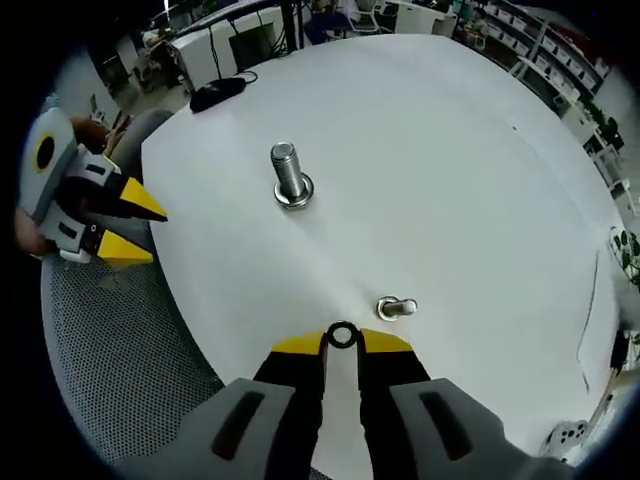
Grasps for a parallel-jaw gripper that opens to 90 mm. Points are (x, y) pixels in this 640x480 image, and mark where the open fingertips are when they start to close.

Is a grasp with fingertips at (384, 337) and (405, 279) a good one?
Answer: Yes

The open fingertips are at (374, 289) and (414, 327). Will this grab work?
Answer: Yes

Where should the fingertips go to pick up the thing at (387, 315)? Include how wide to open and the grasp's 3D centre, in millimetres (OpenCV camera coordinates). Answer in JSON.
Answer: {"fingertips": [[370, 307], [419, 307]], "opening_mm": 36, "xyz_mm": [43, 47, 135]}

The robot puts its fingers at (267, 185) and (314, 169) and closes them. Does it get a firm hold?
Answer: Yes

